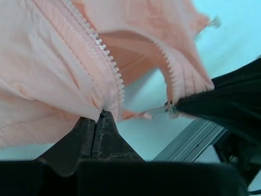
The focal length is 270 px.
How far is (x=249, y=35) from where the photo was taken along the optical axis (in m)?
0.50

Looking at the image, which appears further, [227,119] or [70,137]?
[227,119]

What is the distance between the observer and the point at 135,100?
1.196 ft

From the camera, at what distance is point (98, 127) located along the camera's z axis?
4.45 inches

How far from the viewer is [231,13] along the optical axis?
18.71 inches

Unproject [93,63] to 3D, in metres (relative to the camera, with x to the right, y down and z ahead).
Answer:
(-0.020, -0.019, 0.144)

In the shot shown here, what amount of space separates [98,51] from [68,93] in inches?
1.13

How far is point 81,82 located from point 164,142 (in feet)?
0.89

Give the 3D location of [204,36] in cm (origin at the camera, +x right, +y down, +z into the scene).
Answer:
(11.9, -10.0, 43.8)

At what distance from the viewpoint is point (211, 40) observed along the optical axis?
0.45 m

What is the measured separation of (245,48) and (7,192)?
0.52 metres

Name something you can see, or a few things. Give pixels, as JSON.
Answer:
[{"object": "zipper teeth", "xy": [102, 48]}]

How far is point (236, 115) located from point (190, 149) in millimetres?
229

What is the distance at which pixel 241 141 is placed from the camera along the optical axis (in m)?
0.48

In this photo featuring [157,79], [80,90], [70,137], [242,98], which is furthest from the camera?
[157,79]

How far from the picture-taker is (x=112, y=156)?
8.4cm

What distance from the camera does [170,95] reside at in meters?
0.20

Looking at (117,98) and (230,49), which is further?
(230,49)
